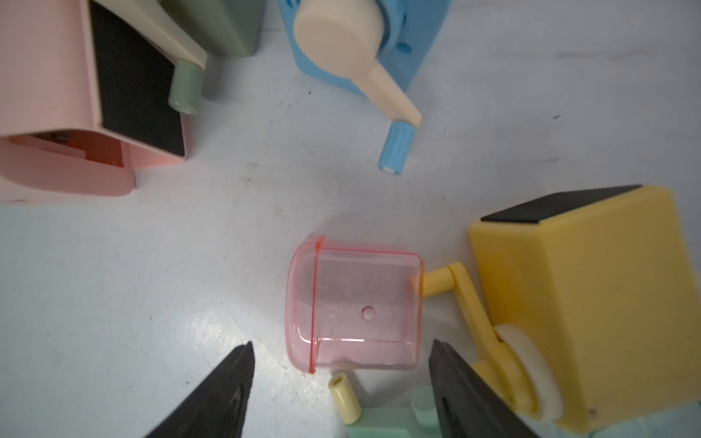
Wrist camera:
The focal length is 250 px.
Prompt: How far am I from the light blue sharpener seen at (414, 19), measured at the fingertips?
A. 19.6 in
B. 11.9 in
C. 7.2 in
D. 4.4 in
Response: D.

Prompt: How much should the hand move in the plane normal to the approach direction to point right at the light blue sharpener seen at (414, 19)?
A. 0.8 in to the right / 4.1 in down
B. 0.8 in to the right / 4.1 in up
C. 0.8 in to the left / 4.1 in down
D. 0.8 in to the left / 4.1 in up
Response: B.

